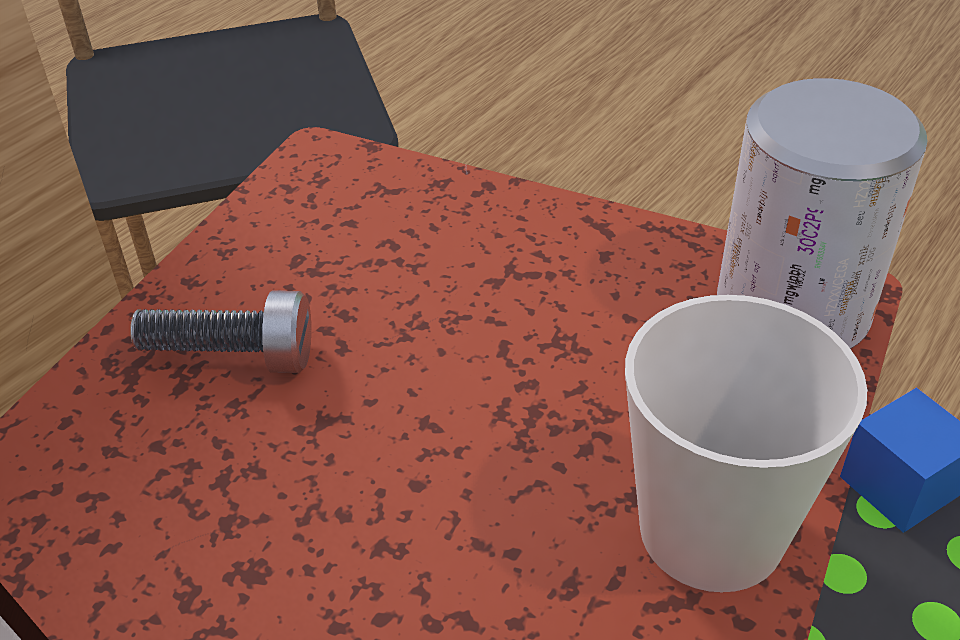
Between the bolt at x=233, y=331 and the block at x=906, y=459, what's closest to the camera?

the block

Between the surface at x=402, y=276 and the can at x=822, y=200, which is further from where the shot was taken?

the surface at x=402, y=276

Say the depth of the cup at x=737, y=408. A rough figure will do.

0.43 meters

What's the depth of the surface at x=753, y=347 in this frame? A rough figure will do.

0.42 meters

Which of the surface at x=449, y=202 and the surface at x=347, y=343 is the camera farther from?

the surface at x=449, y=202

i need the depth for the surface at x=879, y=391
A rough figure will do.

1.75 meters

